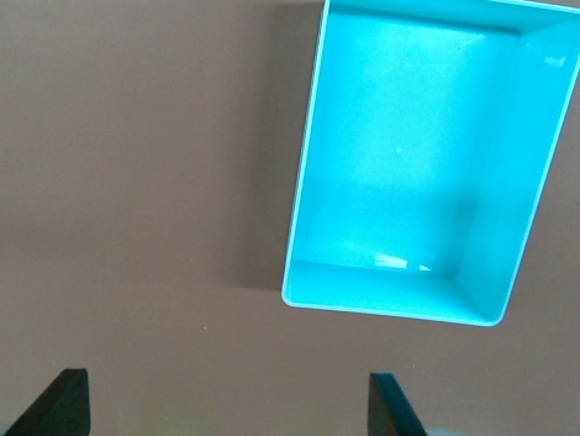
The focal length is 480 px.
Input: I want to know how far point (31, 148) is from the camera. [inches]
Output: 21
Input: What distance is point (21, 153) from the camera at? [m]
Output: 0.53
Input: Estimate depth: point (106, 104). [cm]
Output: 52
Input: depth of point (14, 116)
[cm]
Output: 52
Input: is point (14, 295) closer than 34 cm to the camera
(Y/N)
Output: N.
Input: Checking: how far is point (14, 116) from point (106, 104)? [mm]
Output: 107
